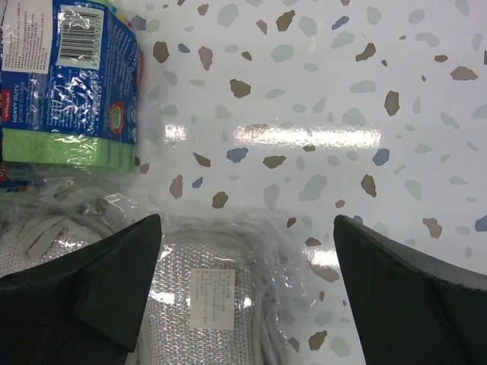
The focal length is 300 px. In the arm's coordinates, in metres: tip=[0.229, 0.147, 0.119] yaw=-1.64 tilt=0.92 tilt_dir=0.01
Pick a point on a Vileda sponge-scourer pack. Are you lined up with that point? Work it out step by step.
Vileda sponge-scourer pack: at (71, 62)
Where the gripper would land if lowered vertically: (260, 213)
Error right in the image ≈ -0.122 m
Error up in the image ≈ 0.103 m
Image right, in the arm's axes = (cos(yaw), sin(yaw)) = (cos(-1.64), sin(-1.64)) = (-0.069, -0.998)
Image up, in the arm's axes = (-sin(yaw), cos(yaw)) = (0.998, -0.069)
Move = error right × image right + error up × image up = -0.122 × (-0.069, -0.998) + 0.103 × (0.998, -0.069) = (0.111, 0.115) m
Goal = tip + move = (0.229, 0.147) + (0.111, 0.115) = (0.340, 0.262) m
Length of the move = √(0.111² + 0.115²) = 0.160 m
Lined up (within 0.02 m)? 0.160 ≥ 0.02, so no
